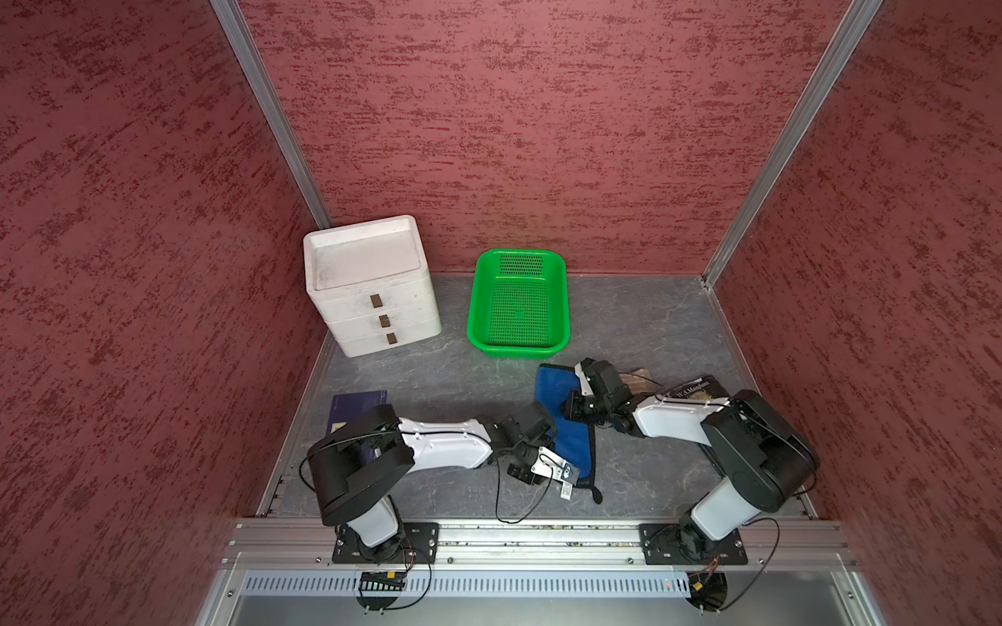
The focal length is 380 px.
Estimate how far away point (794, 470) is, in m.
0.462
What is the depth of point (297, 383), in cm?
98.6
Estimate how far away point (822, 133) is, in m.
0.830
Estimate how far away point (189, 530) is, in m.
0.660
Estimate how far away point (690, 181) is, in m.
1.011
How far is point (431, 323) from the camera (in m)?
1.037
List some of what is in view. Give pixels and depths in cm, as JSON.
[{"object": "green plastic basket", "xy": [519, 301], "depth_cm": 115.2}, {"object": "aluminium rail frame", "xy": [797, 573], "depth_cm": 77.0}, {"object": "white three-drawer cabinet", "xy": [370, 280], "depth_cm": 88.0}]
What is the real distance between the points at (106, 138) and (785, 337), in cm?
133.9
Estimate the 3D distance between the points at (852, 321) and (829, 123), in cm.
42.9
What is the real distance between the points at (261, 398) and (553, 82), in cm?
94.6
